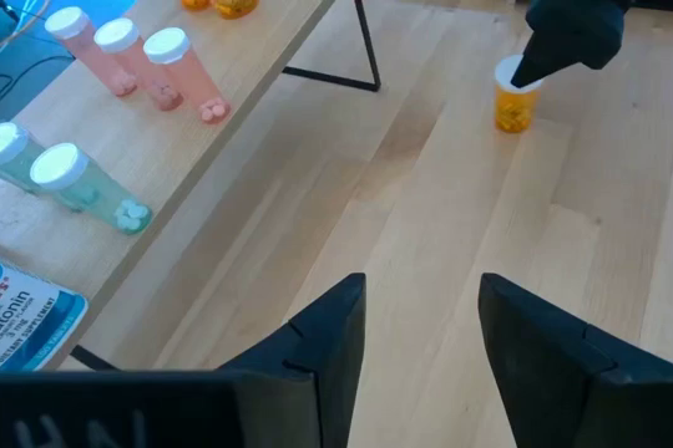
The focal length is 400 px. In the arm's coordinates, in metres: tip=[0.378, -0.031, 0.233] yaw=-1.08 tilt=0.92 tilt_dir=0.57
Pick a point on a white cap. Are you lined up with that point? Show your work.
White cap: at (61, 163)
Where the gripper would land if it went straight down: (434, 417)
Gap right in the picture: about -0.183 m
Gap up in the picture: about 0.098 m
Picture right, in the arm's axes = (cos(yaw), sin(yaw)) = (cos(-1.08), sin(-1.08)) = (0.471, -0.882)
Picture up, in the arm's axes = (-sin(yaw), cos(yaw)) = (0.882, 0.471)
Move = gap right * picture right + gap up * picture up = -0.183 * (0.471, -0.882) + 0.098 * (0.882, 0.471) = (0.000, 0.208) m
Target = tip + move = (0.378, -0.031) + (0.000, 0.208) = (0.378, 0.177) m
Distance to move = sqrt(0.000^2 + 0.208^2) = 0.208 m
Lined up (within 0.02 m)? 0.208 >= 0.02, so no
